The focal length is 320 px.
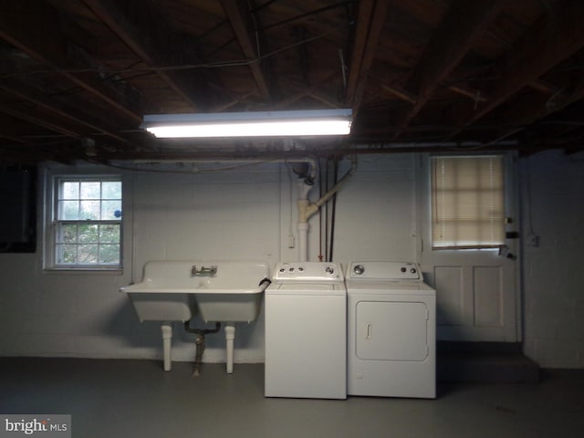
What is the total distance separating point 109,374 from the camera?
2.93 metres

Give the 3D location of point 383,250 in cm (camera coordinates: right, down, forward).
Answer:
(91, 31, 313)

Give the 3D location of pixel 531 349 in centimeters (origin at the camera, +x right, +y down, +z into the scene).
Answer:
(226, 123, 300)

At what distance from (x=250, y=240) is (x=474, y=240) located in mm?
2207

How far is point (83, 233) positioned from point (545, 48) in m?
4.03

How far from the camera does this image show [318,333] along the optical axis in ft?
8.11

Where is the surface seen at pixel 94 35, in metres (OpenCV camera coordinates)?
(-1.00, -0.93, 1.61)

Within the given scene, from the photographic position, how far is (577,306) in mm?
3010

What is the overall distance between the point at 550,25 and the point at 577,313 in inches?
112

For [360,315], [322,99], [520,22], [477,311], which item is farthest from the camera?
[477,311]

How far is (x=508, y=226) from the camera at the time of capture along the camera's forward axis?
3.05m

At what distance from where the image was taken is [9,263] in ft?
11.0

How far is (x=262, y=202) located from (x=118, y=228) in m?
1.58

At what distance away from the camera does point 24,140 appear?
2682mm

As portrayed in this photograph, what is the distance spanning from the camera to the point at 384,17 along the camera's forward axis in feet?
3.76

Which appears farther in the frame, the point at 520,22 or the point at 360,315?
the point at 360,315

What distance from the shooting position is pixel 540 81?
69.7 inches

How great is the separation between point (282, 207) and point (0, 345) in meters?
3.28

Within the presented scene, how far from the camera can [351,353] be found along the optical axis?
2.49m

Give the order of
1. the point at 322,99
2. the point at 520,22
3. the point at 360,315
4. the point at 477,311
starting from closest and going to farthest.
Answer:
1. the point at 520,22
2. the point at 322,99
3. the point at 360,315
4. the point at 477,311

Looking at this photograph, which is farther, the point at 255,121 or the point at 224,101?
the point at 224,101

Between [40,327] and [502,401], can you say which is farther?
[40,327]

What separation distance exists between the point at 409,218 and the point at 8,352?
4.35m
